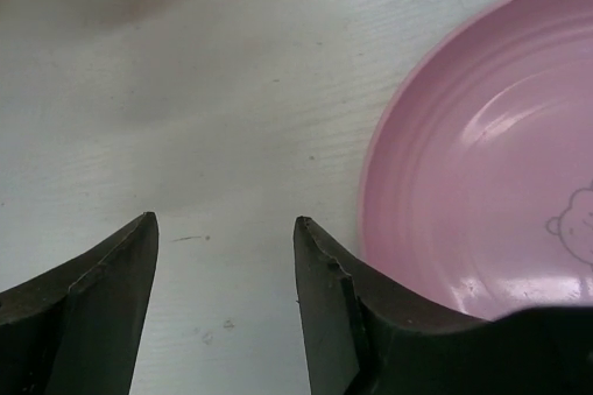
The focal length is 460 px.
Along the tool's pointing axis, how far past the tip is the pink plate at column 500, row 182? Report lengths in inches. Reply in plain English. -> The forward offset of the pink plate at column 500, row 182 from the gripper's fingertips along the gripper's pointing direction is 1.7 inches.
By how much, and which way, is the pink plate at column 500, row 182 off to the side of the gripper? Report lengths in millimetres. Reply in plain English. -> Taken left-right from the claw, the pink plate at column 500, row 182 is located 118 millimetres right.
